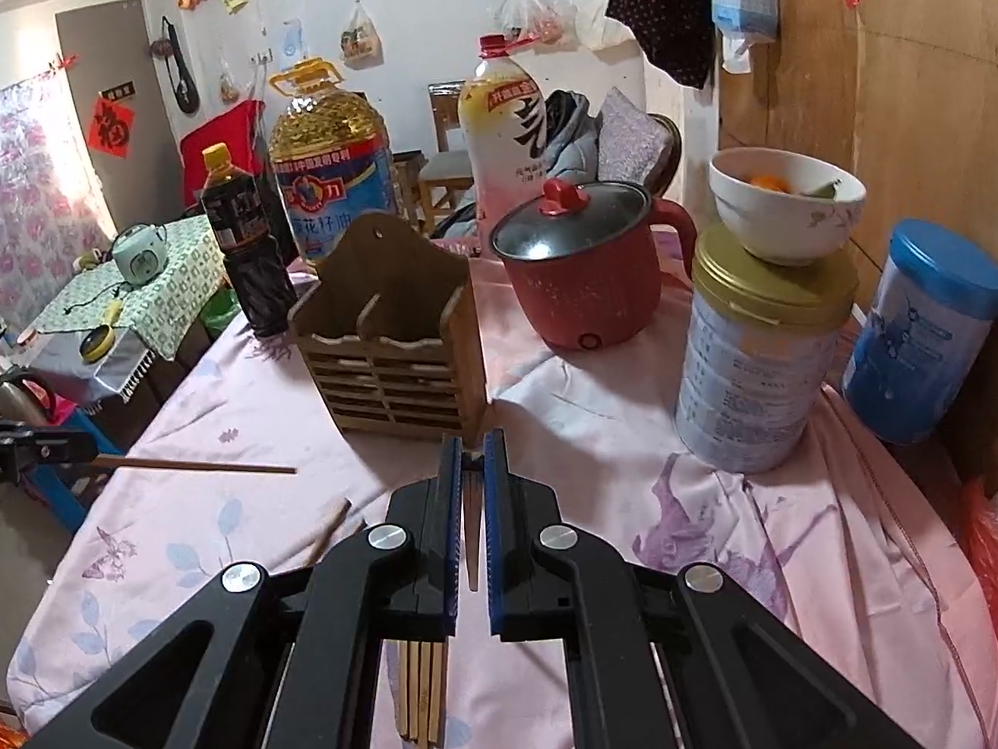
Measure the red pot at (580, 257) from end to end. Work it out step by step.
Actual size ~ 17.7 cm
Opposite edges: (525, 314), (658, 199)
Size in pixels = sqrt((658 - 525)**2 + (314 - 199)**2) = 176 px
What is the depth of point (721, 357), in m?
0.298
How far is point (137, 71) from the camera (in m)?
2.098
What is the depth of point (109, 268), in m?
1.696
